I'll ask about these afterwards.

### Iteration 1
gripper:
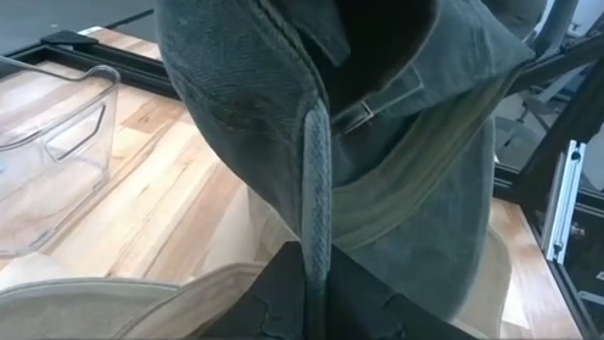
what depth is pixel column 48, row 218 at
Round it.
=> ~33 cm
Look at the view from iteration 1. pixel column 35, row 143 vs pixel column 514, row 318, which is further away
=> Pixel column 514, row 318

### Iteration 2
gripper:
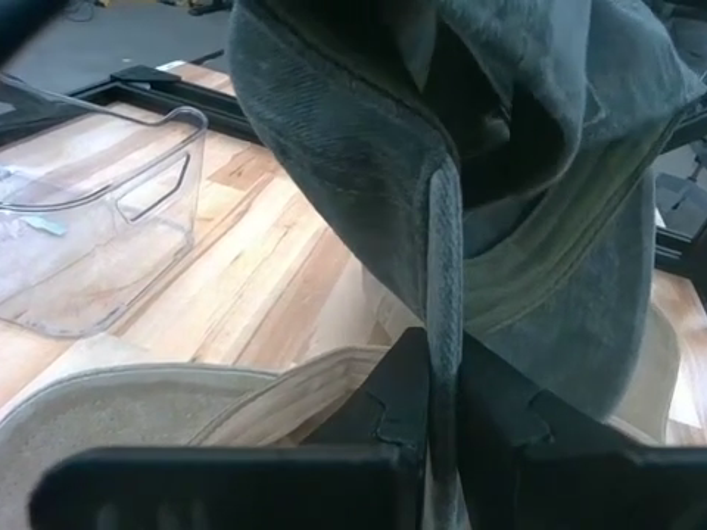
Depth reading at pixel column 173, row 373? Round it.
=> ~24 cm
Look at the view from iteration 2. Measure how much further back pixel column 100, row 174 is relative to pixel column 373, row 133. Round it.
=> ~39 cm

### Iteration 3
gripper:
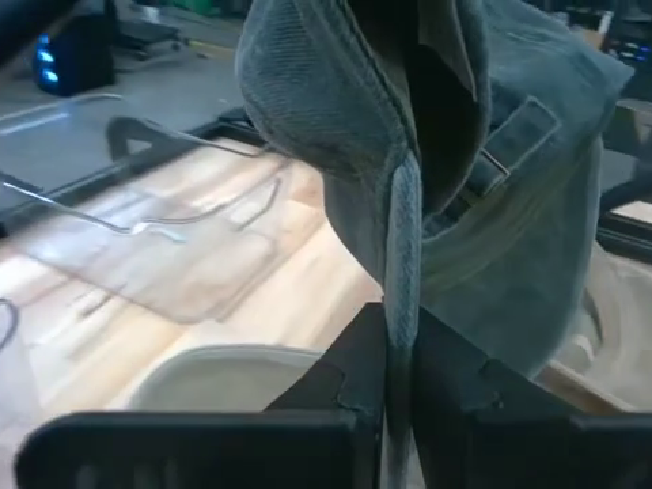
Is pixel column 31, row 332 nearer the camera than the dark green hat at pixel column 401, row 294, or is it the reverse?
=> The dark green hat at pixel column 401, row 294
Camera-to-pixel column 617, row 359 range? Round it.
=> ~35 cm
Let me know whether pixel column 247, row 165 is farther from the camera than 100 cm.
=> Nope
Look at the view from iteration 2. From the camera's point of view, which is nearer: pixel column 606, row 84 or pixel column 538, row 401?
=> Pixel column 538, row 401

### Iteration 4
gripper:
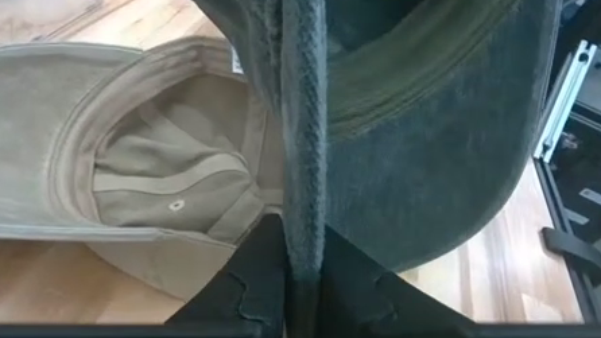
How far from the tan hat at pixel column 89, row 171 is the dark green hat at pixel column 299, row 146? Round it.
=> ~21 cm
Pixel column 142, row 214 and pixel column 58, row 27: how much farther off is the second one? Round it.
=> ~14 cm
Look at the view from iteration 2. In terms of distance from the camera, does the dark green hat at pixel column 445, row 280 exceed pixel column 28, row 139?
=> Nope
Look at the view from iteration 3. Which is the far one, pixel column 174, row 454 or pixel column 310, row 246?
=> Pixel column 310, row 246
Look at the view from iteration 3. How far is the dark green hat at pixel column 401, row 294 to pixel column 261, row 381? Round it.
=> ~21 cm
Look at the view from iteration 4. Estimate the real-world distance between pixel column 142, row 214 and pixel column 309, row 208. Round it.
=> ~17 cm
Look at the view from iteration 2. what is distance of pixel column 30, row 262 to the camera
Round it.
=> ~37 cm
